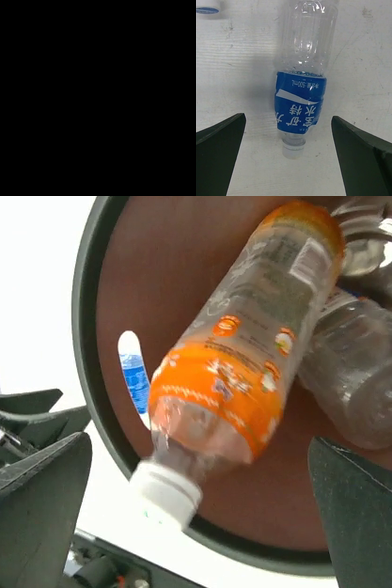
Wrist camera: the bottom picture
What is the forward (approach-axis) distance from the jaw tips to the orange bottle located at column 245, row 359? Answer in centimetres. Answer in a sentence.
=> The orange bottle located at column 245, row 359 lies ahead of the gripper tips, along the gripper axis, by 4.8cm.
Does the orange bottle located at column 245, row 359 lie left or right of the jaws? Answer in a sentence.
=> To line up with the orange bottle located at column 245, row 359, the gripper must shift right.
